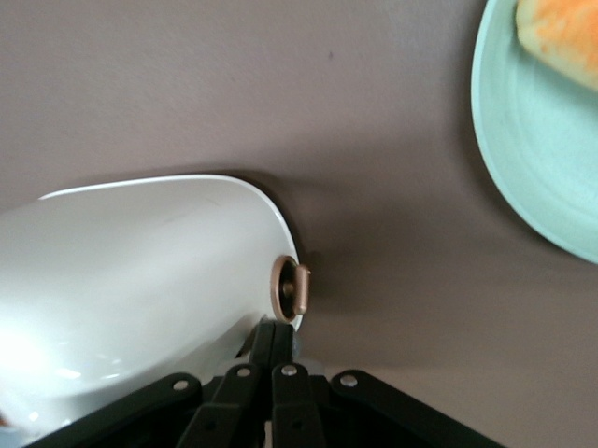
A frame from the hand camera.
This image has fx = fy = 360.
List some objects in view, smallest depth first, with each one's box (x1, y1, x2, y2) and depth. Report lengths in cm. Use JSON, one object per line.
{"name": "white glossy container", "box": [0, 175, 297, 442], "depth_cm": 12.5}
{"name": "bread roll", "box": [516, 0, 598, 91], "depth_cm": 14.5}
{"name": "light green plate", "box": [472, 0, 598, 263], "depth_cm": 17.9}

